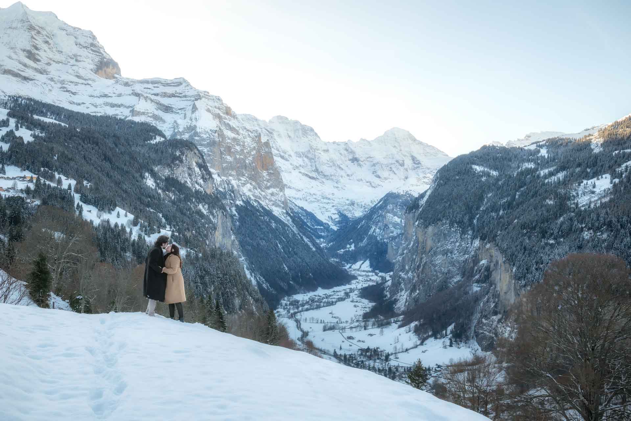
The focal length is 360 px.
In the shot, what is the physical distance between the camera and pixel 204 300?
148ft

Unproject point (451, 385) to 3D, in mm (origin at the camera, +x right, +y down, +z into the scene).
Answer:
(11918, 15311, 31078)

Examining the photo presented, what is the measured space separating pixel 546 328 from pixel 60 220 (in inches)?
2696

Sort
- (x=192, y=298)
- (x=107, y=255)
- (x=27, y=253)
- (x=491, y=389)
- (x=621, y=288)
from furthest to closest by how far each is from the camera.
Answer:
(x=107, y=255) → (x=192, y=298) → (x=27, y=253) → (x=491, y=389) → (x=621, y=288)

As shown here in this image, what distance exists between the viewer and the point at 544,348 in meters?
18.1

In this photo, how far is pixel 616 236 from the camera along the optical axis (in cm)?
6981

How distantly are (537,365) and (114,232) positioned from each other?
3213 inches

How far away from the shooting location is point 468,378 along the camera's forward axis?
2716 centimetres

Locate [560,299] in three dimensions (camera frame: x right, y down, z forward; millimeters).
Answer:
(12937, 4700, 18781)

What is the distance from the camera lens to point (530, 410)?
1673 cm

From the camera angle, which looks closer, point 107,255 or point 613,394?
point 613,394

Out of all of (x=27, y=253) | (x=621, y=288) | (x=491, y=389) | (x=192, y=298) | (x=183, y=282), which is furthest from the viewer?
(x=192, y=298)

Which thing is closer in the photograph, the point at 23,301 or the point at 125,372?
the point at 125,372

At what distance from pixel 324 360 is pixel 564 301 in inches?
565

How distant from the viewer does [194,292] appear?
7506 cm

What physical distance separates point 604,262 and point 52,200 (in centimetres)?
8859

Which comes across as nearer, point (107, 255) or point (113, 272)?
point (113, 272)

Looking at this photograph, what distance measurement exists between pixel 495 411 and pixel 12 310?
24.3m

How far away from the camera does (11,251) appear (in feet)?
114

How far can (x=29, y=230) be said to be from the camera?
51906 mm

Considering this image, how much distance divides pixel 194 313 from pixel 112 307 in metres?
8.51

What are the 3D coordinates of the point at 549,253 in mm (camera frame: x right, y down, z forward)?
(52581, 9644, 79875)

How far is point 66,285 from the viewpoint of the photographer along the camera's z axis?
3938 centimetres
